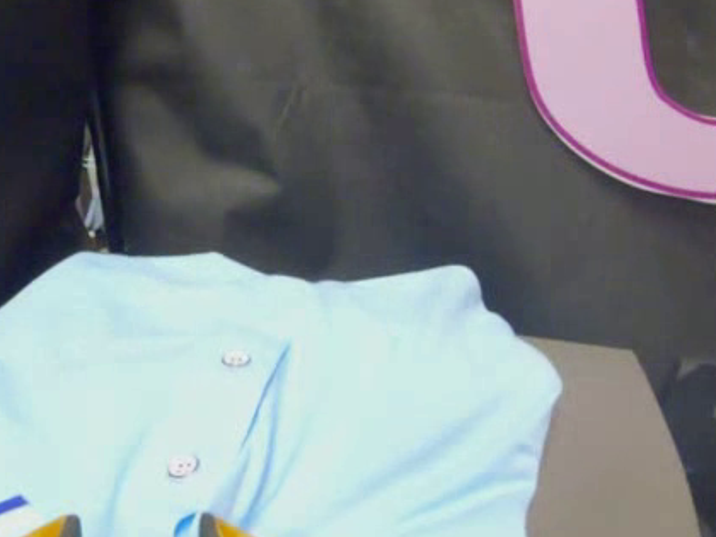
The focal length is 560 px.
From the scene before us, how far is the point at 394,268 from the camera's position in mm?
496

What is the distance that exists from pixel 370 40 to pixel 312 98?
7.7 cm

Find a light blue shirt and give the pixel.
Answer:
(346, 430)

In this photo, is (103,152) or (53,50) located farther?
(103,152)

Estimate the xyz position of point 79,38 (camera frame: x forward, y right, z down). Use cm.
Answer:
(38.4, -20.9, -22.6)

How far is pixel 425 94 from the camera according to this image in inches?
17.27

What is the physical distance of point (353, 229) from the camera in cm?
49.2

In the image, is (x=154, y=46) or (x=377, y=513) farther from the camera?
(x=154, y=46)

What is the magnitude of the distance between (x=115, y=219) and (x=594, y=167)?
45.4 centimetres

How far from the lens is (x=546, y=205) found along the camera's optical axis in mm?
448

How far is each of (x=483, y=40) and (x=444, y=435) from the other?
0.37 meters

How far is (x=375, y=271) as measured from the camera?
19.66 inches

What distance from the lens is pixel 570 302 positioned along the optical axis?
46.8cm

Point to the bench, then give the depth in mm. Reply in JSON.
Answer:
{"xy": [602, 534], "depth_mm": 183}

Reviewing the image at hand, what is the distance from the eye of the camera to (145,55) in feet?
1.49

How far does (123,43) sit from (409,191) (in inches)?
11.77

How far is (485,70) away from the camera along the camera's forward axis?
1.380 ft

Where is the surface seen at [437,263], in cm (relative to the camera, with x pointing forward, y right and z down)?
(48.7, 7.0, -0.6)
